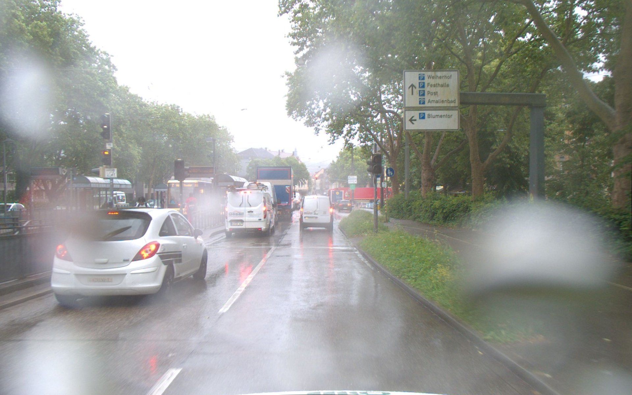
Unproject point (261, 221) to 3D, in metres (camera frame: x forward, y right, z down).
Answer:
(22.79, -2.54, 1.09)

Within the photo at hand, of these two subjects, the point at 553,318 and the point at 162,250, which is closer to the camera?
the point at 553,318

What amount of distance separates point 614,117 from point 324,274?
16204mm

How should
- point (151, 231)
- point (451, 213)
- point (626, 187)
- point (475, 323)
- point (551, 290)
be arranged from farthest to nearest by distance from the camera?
1. point (451, 213)
2. point (626, 187)
3. point (551, 290)
4. point (151, 231)
5. point (475, 323)

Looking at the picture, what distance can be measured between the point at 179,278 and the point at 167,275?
0.70 metres

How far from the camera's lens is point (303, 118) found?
4187 cm

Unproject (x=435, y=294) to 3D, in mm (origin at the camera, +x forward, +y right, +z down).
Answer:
(8511, 1826, 1528)

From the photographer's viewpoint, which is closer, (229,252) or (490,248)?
(490,248)

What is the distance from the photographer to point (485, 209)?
841 inches

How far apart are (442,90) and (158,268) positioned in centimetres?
1243

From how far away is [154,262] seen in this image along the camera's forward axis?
7696mm

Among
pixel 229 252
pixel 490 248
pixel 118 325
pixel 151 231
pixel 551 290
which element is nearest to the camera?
pixel 118 325

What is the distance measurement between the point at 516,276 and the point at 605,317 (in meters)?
3.63

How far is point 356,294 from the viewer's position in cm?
956

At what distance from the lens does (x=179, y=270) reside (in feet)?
28.2

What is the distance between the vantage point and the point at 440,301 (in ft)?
26.5

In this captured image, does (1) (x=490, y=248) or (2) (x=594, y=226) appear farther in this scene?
(1) (x=490, y=248)

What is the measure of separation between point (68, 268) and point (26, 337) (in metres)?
1.00

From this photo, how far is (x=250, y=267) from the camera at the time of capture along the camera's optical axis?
2265cm

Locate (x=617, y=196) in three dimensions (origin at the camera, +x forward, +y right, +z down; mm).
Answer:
(12767, 7105, 36)

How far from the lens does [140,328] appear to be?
7.47 meters

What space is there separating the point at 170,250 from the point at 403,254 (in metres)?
5.71

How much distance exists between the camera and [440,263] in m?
10.8
